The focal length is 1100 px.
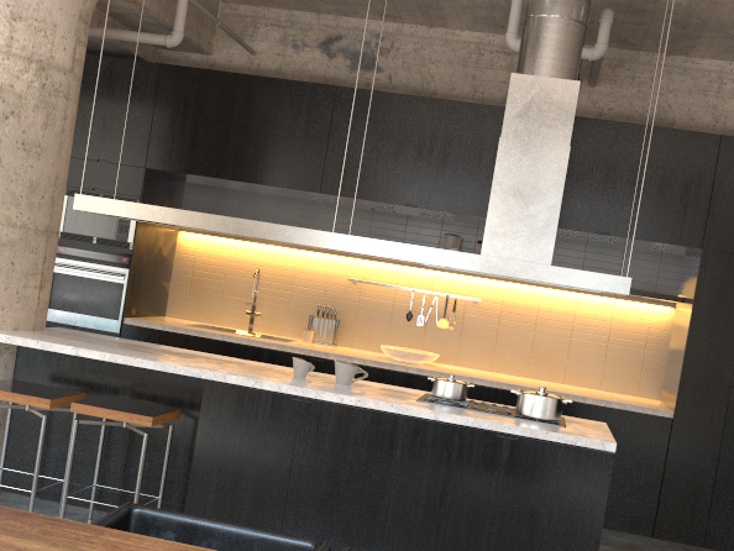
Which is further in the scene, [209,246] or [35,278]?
[209,246]

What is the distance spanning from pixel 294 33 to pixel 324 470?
16.7 ft

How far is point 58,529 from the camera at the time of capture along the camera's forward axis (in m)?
2.98

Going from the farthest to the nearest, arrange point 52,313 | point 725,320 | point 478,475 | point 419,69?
point 419,69 > point 52,313 > point 725,320 > point 478,475

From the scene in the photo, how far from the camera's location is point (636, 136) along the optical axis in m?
8.22

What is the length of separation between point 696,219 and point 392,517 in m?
3.76

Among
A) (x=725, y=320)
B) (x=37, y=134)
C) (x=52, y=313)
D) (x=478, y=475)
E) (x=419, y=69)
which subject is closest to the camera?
(x=478, y=475)

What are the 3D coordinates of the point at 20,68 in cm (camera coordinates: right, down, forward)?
(-196, -117, 621)

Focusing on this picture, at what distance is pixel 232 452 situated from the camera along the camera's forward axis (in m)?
5.82

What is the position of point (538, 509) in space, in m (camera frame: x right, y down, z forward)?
(0.87, 1.19, 5.55)

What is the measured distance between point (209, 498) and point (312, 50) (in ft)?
16.4

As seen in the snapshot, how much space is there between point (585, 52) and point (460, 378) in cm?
267

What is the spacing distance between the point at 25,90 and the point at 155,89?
8.68 ft

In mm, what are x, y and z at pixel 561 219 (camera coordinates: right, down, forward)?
(1462, -420, 8292)

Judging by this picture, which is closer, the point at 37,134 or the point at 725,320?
the point at 37,134

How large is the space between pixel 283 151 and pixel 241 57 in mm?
1565

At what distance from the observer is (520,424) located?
568cm

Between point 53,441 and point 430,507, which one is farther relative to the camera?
point 53,441

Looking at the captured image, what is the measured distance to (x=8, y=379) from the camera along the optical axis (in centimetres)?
608

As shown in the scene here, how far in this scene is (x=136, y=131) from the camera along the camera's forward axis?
29.0 feet

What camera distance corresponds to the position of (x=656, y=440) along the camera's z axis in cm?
813

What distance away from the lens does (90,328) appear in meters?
8.87

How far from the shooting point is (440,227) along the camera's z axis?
945 centimetres
